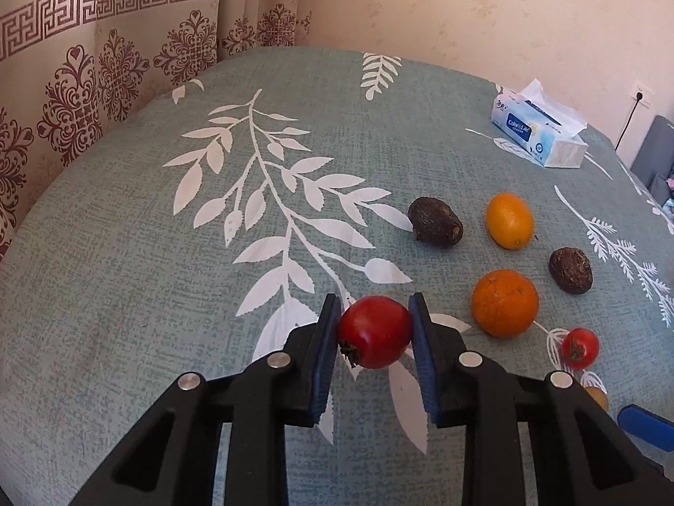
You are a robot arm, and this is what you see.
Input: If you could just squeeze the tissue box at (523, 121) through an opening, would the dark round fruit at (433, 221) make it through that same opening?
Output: yes
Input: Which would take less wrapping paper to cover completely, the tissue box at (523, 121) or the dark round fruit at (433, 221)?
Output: the dark round fruit
